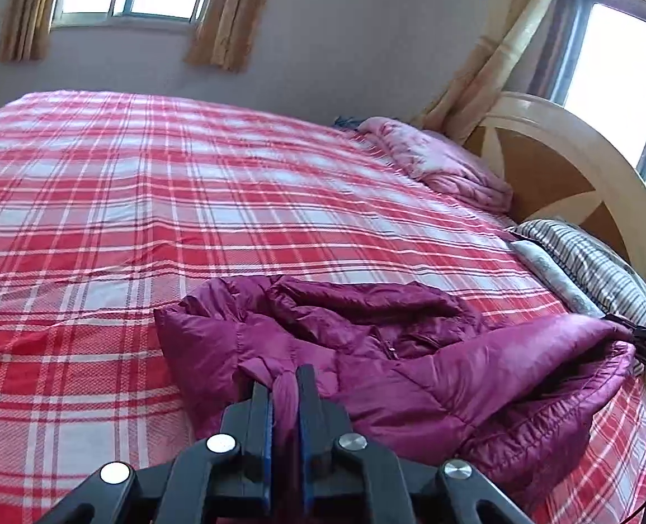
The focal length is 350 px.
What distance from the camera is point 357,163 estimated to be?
108.0 cm

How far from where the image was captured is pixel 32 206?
0.363 metres

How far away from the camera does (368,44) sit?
2041mm

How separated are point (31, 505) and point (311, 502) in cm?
21.7

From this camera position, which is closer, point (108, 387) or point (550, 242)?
point (108, 387)

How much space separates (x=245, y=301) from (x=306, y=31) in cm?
218.6

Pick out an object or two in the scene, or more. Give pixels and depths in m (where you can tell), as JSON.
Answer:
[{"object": "folded pink quilt", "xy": [442, 164], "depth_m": 1.149}, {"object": "wooden headboard", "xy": [570, 170]}]

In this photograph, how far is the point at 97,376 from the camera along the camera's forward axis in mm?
225

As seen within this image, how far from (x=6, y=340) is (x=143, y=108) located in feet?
3.214

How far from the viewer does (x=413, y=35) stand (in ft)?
6.297

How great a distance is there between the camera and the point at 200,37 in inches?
63.76

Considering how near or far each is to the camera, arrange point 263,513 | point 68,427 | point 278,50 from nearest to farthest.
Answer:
1. point 263,513
2. point 68,427
3. point 278,50

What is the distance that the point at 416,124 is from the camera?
5.548 ft

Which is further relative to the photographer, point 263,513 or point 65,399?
point 65,399

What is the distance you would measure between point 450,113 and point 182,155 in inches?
56.10

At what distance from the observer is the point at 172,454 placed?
202mm

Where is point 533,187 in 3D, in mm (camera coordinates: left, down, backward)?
(-892, -319, -1230)

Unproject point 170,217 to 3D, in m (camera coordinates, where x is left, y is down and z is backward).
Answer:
(0.215, -0.066, -0.456)
